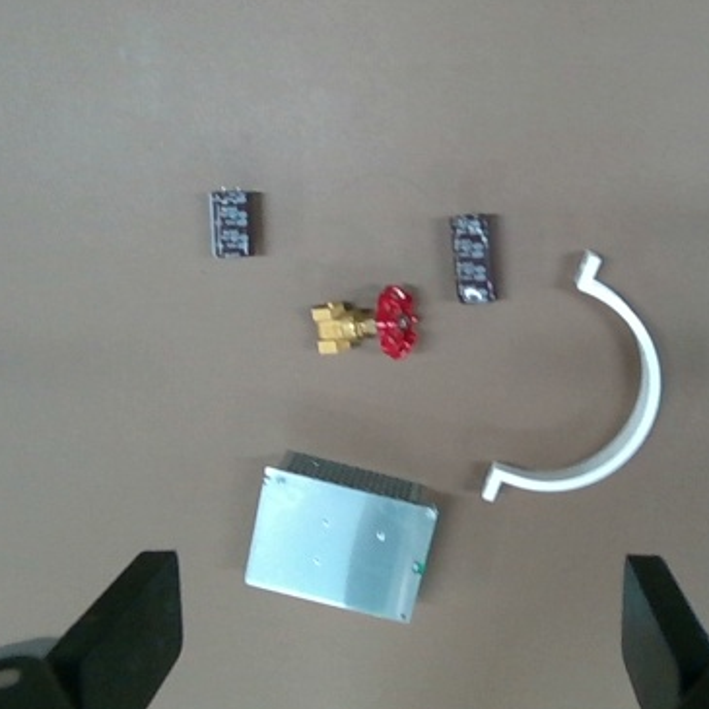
[request] Quick one: is the silver box under 5 centimetres wide?
[reply] no
[request] Please estimate how far the white curved clamp at pixel <608, 459> lies from the silver box at pixel <340, 531>. Give it in cm. Leave out the unit.
[reply] 20.4
